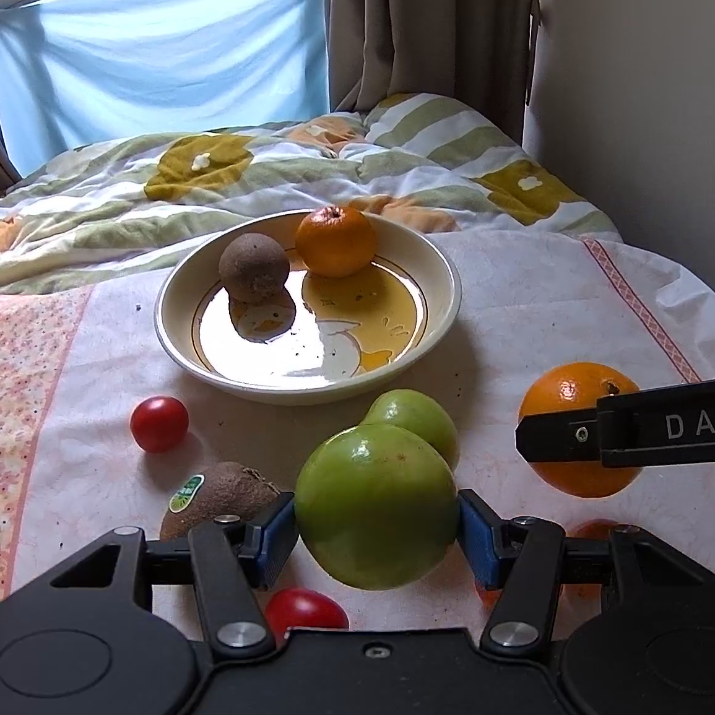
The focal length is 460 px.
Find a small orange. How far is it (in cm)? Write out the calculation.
Position in the image: (335, 239)
Edges: (302, 258), (371, 224)
Apparent size = √((371 − 302)² + (258 − 224)²) = 77 px
Physical size ≈ 5.6 cm
Distance = focal length × physical size ÷ apparent size = 460 × 5.6 ÷ 77 = 33.5 cm
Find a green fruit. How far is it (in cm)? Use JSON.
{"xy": [376, 496], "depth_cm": 11.9}
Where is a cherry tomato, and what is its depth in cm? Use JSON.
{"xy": [160, 421], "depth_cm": 23.1}
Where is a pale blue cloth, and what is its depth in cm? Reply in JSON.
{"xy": [194, 49], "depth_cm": 106.7}
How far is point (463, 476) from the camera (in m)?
0.238
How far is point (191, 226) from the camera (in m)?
0.744
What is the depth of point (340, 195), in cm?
78.4
